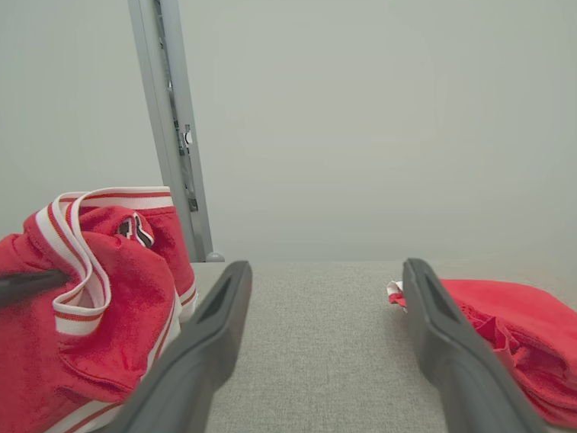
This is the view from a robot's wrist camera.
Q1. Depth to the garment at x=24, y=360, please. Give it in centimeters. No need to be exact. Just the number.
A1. 22

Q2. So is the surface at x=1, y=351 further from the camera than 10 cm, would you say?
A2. Yes

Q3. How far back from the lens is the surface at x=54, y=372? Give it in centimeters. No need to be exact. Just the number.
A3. 22

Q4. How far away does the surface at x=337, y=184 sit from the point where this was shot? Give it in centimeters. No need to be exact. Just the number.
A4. 73

